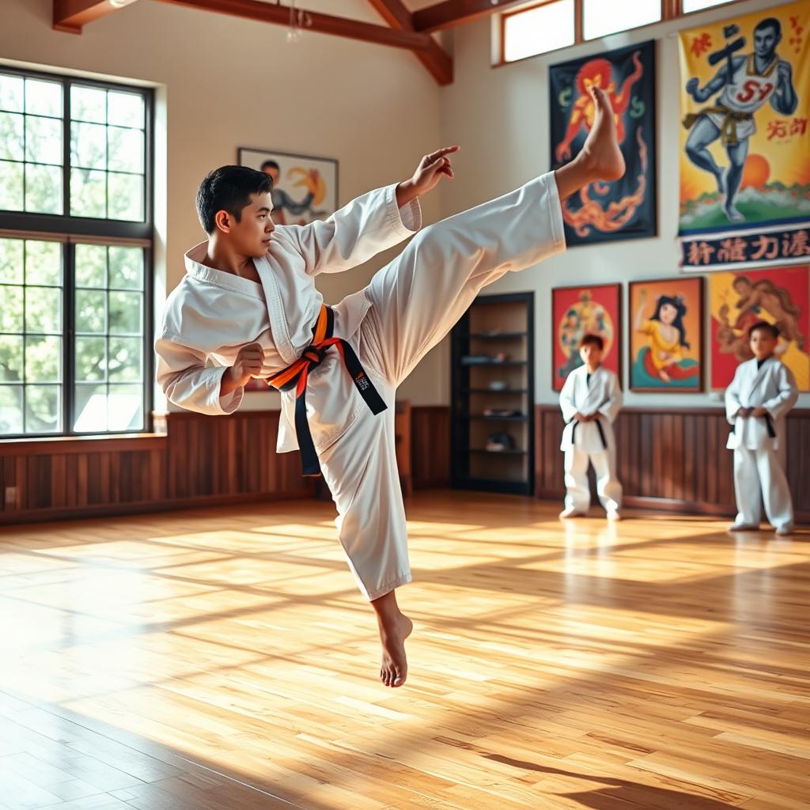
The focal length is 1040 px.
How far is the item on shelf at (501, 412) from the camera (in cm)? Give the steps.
Edges: (482, 413), (523, 413)
True size ≈ 34.5 cm
Size in the image = 523 − 482 = 41 px
Depth = focal length × true size / size in the image = 1040 × 34.5 / 41 = 875.1 cm
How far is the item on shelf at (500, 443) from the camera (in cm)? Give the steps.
Edges: (485, 443), (514, 443)
True size ≈ 24.8 cm
Size in the image = 514 − 485 = 29 px
Depth = focal length × true size / size in the image = 1040 × 24.8 / 29 = 889.4 cm
